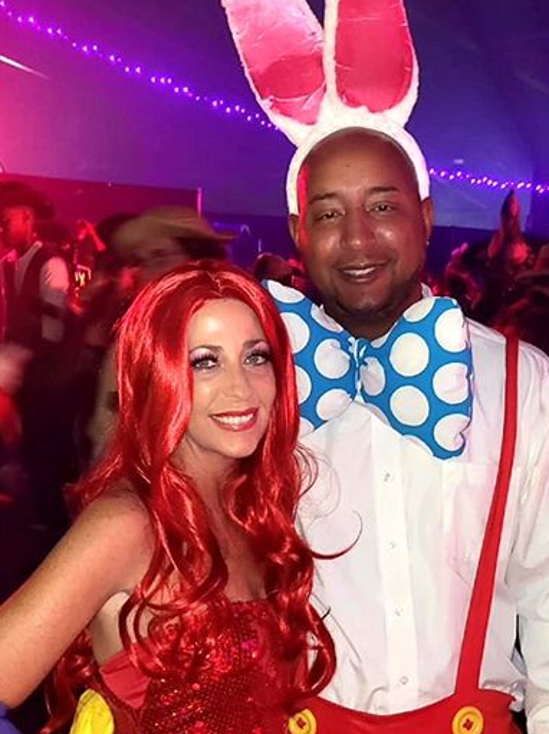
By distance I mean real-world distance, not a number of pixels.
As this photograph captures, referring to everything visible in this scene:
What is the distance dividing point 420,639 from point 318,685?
0.17 meters

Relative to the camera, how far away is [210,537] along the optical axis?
4.31 ft

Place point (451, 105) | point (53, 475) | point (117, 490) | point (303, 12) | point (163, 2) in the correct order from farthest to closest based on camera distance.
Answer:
point (451, 105)
point (163, 2)
point (53, 475)
point (303, 12)
point (117, 490)

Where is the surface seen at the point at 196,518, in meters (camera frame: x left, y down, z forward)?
(0.11, 0.21, 1.31)

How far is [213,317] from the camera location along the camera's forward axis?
135 centimetres

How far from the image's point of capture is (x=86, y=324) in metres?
3.29

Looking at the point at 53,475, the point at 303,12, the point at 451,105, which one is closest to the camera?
the point at 303,12

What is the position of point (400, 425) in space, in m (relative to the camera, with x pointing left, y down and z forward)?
(-0.19, 0.09, 1.42)

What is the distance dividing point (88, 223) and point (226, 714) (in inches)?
236

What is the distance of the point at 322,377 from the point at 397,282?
7.3 inches

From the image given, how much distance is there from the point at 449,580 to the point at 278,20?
943 millimetres

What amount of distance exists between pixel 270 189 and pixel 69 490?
7927 mm

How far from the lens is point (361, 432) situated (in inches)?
59.0

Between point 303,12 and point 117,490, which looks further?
point 303,12

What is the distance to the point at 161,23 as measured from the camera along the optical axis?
26.2 feet

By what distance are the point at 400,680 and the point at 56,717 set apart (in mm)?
551

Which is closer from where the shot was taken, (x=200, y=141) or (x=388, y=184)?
(x=388, y=184)

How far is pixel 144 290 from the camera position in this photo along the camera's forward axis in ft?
4.59

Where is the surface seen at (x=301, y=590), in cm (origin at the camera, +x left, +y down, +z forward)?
(-4, 33, 137)

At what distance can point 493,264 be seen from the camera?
7.15 metres

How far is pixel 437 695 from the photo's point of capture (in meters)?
1.41

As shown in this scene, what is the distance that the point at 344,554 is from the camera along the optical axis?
1.44m
